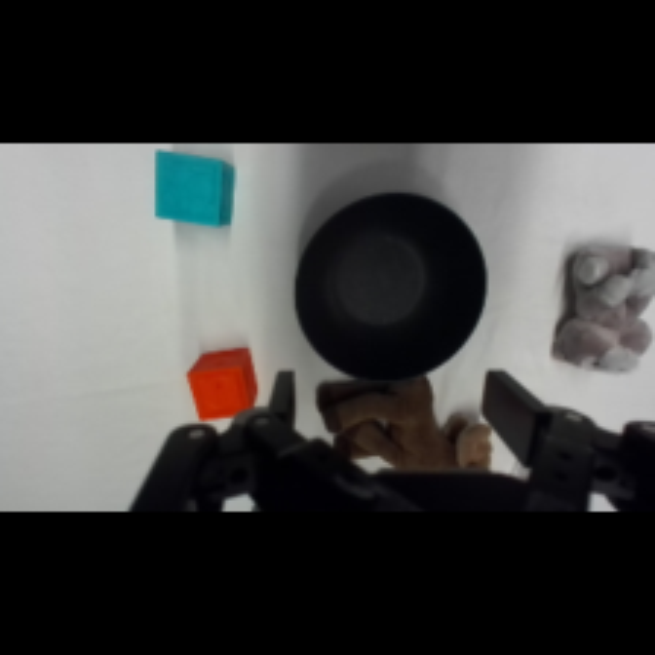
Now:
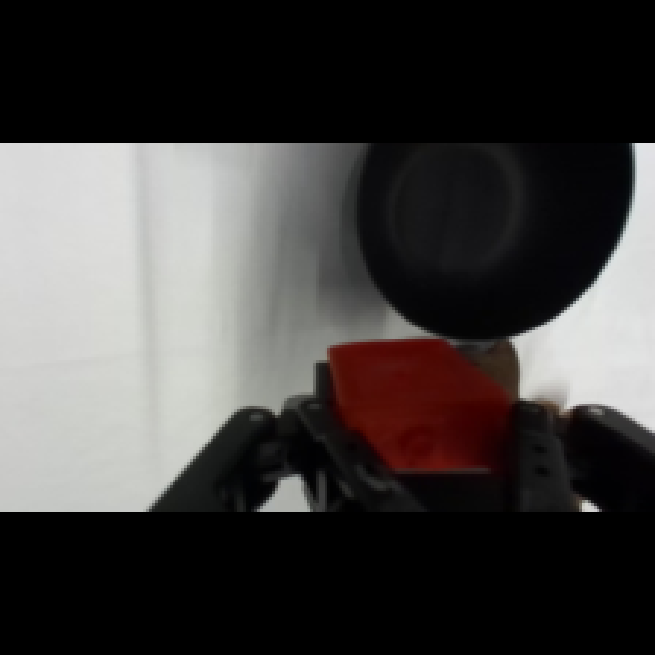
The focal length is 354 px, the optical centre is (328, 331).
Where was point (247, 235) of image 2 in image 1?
[231, 303]
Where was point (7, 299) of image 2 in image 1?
[68, 350]
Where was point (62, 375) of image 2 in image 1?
[107, 400]
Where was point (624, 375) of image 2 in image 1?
hidden
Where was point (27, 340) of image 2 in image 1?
[83, 377]
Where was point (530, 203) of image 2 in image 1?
[435, 276]
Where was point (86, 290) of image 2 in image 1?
[121, 343]
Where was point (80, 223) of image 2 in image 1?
[116, 298]
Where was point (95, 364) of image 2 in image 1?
[129, 392]
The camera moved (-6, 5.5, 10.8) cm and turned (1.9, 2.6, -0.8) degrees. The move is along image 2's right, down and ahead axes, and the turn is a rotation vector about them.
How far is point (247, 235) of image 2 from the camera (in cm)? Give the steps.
Match in image 1: (231, 303)
Lens distortion: small
Without the rotation = (231, 303) rotated by (-1.9, -2.6, 0.8) degrees = (214, 313)
Disparity in y = 313 − 235 = 78 px
Pixels from centre = 313 − 331 = -18 px
Depth = (focal length × move down − pixels from centre × move ahead) ÷ disparity = (354 × 5.5 − (-18) × 10.8) ÷ 78 = (1947 − (-194.4)) ÷ 78 = 2141.4 ÷ 78 = 27.5 cm
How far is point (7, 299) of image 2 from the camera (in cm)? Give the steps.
Match in image 1: (68, 350)
Lens distortion: small
Without the rotation = (68, 350) rotated by (-1.9, -2.6, 0.8) degrees = (41, 359)
Disparity in y = 359 − 299 = 60 px
Pixels from centre = 359 − 331 = 28 px
Depth = (focal length × move down − pixels from centre × move ahead) ÷ disparity = (354 × 5.5 − 28 × 10.8) ÷ 60 = (1947 − 302.4) ÷ 60 = 1644.6 ÷ 60 = 27.4 cm
